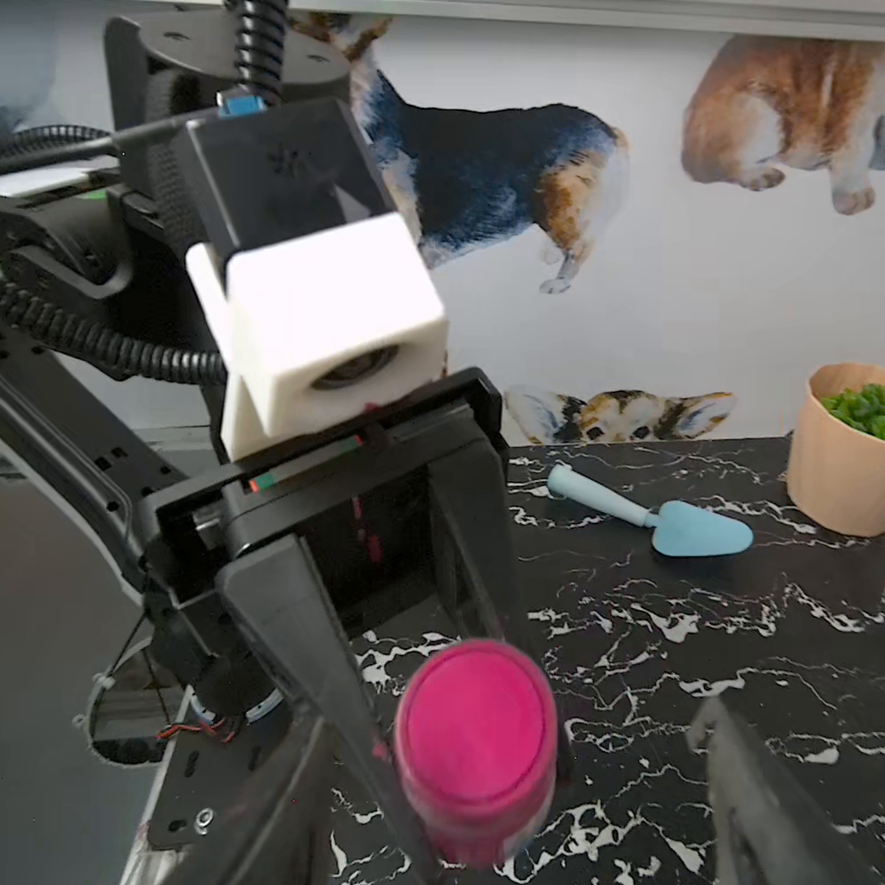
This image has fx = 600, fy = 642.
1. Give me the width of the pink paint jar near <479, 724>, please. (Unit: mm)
30 mm
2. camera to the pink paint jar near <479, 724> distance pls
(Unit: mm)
113 mm
